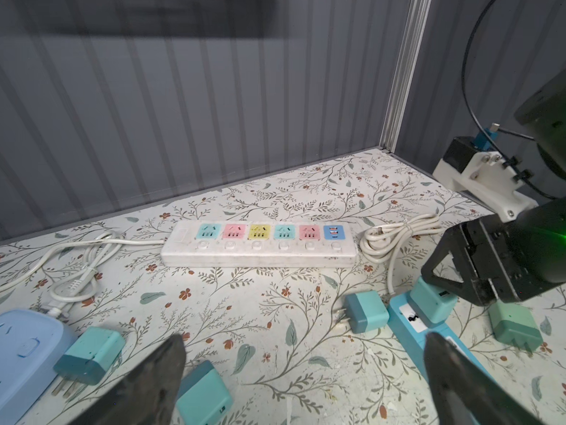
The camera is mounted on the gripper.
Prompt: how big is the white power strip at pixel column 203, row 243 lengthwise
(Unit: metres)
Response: 0.299 metres

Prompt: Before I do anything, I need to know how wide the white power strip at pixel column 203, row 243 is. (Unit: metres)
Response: 0.074 metres

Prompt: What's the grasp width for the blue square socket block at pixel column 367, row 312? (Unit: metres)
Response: 0.051 metres

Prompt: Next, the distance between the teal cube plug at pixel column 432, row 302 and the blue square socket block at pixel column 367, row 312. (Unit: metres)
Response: 0.076 metres

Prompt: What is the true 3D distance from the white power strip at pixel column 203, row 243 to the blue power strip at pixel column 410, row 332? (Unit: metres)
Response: 0.309 metres

